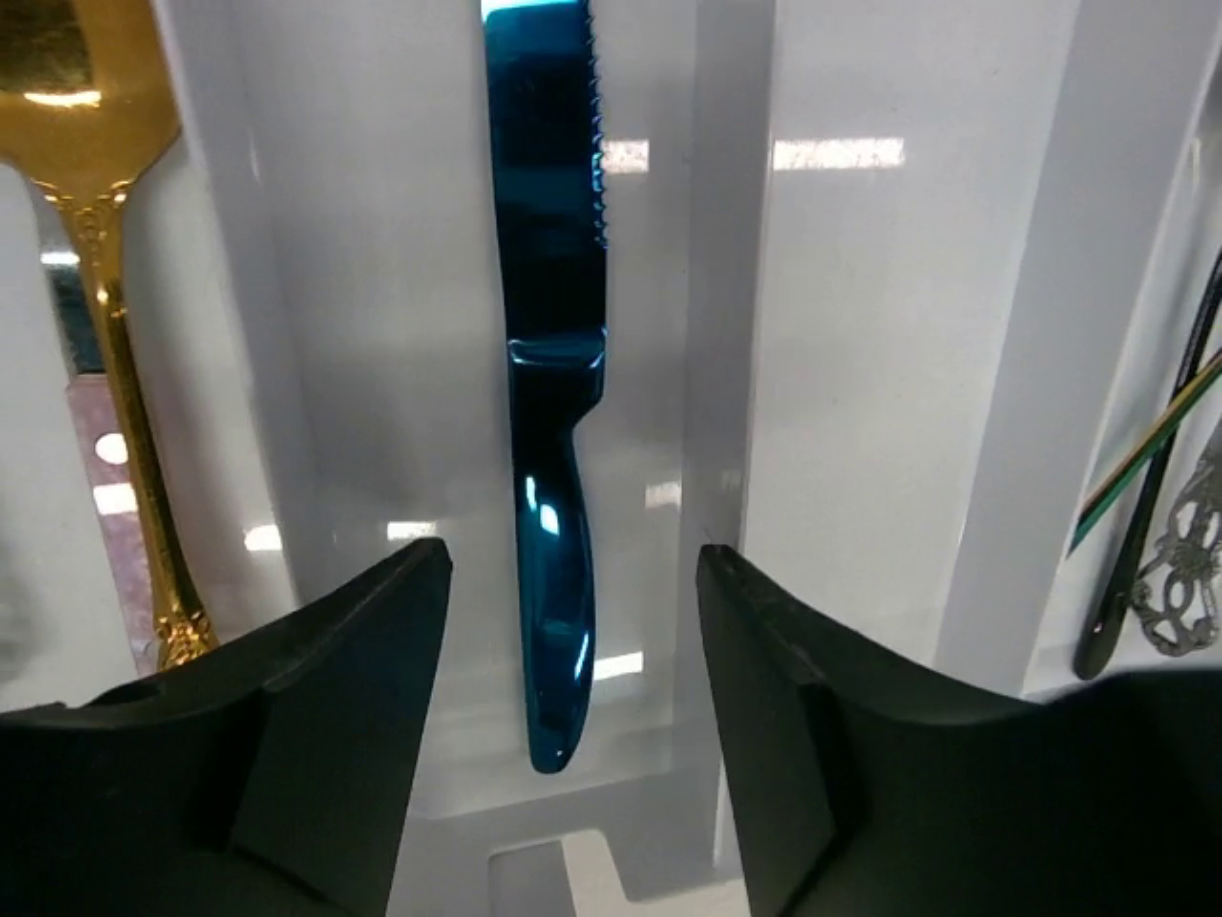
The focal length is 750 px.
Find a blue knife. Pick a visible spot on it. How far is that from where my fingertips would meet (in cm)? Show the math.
Where the fingertips would meet: pixel (575, 555), depth ≈ 14.9 cm
Blue knife: pixel (556, 478), depth ≈ 15.4 cm
Forward = object depth − fingertip depth = 15.4 − 14.9 = 0.5 cm
Right of the fingertips ≈ -0.4 cm
Down from the fingertips ≈ -1.5 cm
Straight-line distance = √(forward² + right² + down²) = √(0.5² + (-0.4)² + (-1.5)²) = 1.6 cm
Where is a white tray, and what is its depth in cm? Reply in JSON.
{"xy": [716, 287], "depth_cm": 15.0}
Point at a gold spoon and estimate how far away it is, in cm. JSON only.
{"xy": [109, 325], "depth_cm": 12.0}
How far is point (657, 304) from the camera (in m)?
0.148
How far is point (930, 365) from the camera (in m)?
0.173
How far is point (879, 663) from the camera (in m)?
0.084
